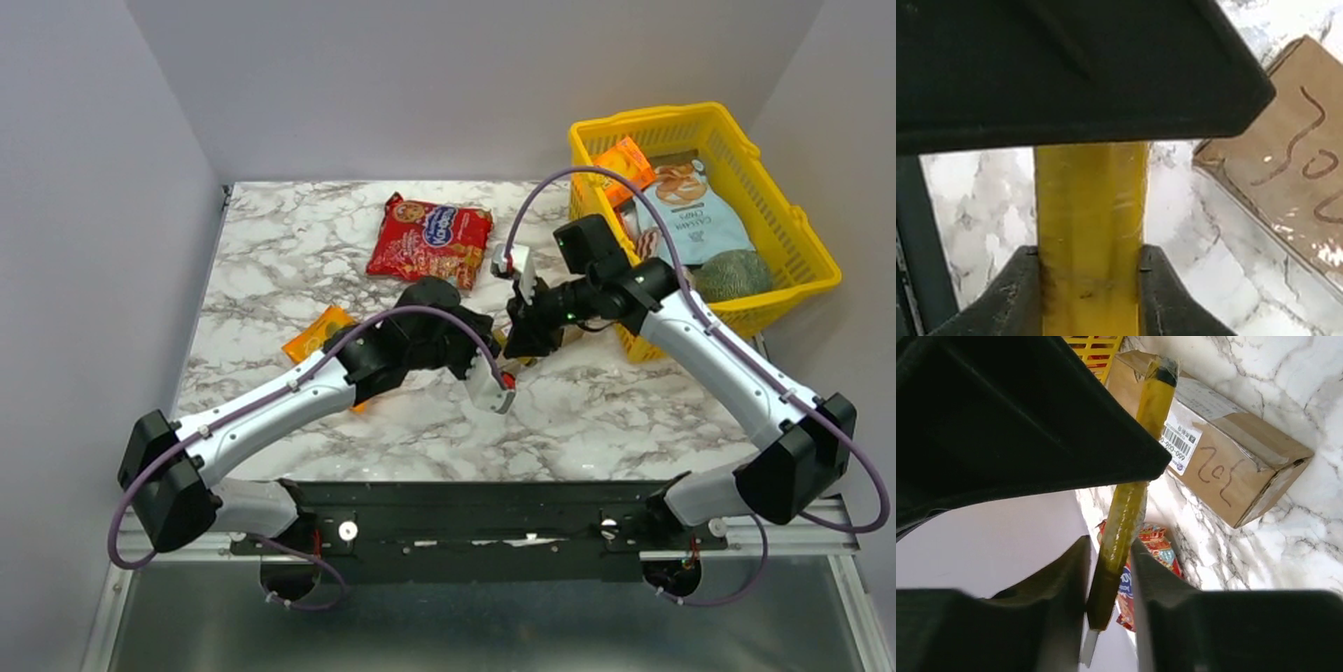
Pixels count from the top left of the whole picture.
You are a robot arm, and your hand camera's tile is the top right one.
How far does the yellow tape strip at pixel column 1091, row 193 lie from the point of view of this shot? 128 millimetres from the camera.
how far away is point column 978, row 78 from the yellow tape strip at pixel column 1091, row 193 ~41 millimetres
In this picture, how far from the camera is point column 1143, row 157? I'd estimate 130 millimetres.
